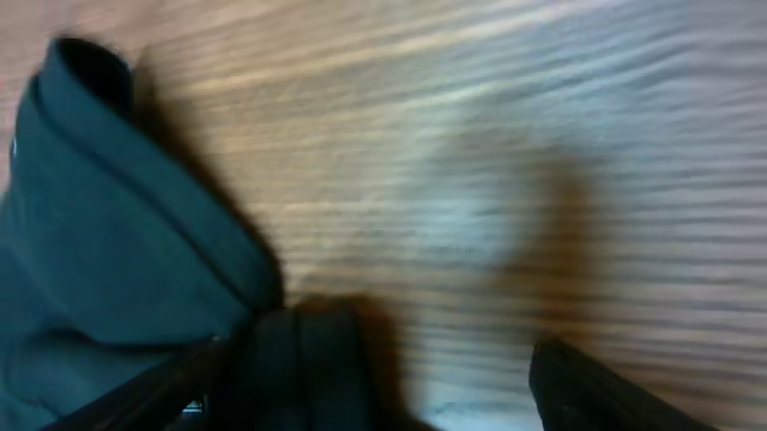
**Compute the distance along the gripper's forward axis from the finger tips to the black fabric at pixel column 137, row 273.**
Around 3.1 cm

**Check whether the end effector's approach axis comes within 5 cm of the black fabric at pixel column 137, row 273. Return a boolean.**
False

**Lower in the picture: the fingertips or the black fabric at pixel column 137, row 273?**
The fingertips

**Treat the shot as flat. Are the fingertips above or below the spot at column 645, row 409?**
Above

